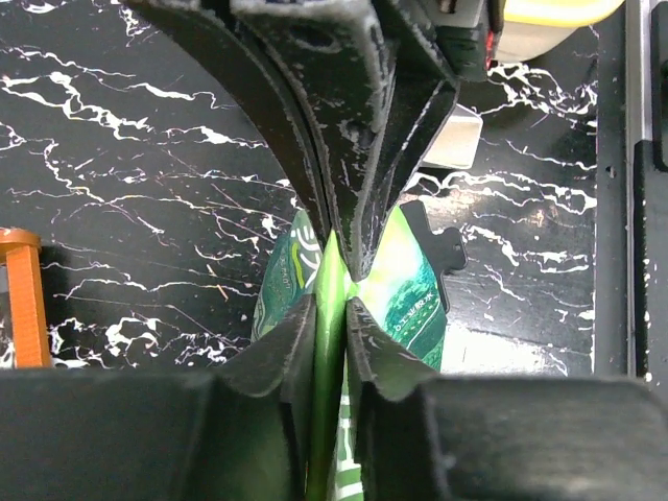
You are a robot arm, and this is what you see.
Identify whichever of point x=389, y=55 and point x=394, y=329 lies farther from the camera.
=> point x=394, y=329
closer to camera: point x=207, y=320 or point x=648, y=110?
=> point x=207, y=320
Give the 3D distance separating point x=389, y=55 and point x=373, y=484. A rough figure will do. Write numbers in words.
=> nine centimetres
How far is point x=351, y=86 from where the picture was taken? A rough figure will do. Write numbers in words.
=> eight centimetres
